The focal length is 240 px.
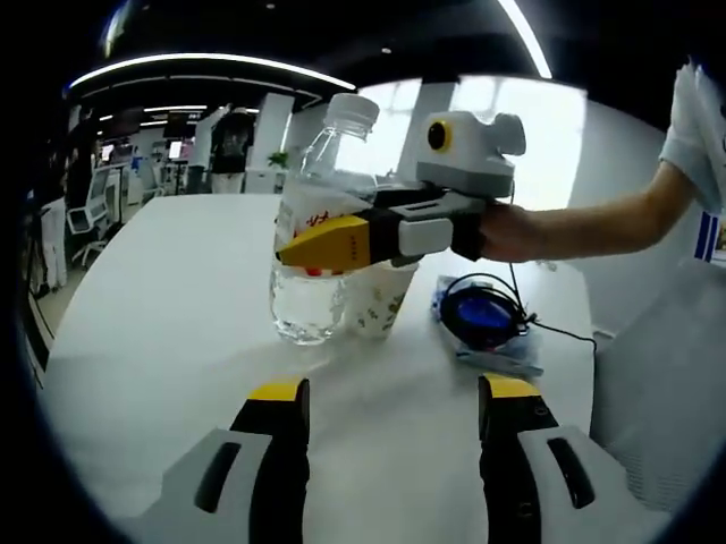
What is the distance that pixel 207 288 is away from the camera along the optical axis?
0.746 ft

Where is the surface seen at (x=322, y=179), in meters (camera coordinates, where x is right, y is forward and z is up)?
(-0.035, 0.120, 0.054)

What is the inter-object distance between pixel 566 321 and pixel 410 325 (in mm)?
390

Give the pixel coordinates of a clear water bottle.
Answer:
(306, 304)

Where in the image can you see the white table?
(170,306)

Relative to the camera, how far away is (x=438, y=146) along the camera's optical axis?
16.5 cm

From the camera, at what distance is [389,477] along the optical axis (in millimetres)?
109

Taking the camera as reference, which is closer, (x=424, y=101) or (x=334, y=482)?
(x=334, y=482)

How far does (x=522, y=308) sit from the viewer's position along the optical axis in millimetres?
270

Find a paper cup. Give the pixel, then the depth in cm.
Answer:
(380, 300), 21.1 cm

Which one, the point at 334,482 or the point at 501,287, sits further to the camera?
the point at 501,287

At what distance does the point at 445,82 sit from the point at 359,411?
373.2cm

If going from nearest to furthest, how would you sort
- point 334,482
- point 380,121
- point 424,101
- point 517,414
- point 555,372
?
point 517,414 → point 334,482 → point 555,372 → point 424,101 → point 380,121

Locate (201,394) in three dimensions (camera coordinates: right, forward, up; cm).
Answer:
(-13.1, 11.7, -8.2)

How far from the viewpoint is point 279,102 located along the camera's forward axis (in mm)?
3877

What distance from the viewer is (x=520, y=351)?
0.235 metres

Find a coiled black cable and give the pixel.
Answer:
[482, 314]

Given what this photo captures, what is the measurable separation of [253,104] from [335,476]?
19.820 feet

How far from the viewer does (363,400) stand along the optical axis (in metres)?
0.164

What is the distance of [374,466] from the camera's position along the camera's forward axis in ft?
0.377

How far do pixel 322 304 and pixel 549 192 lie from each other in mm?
2634
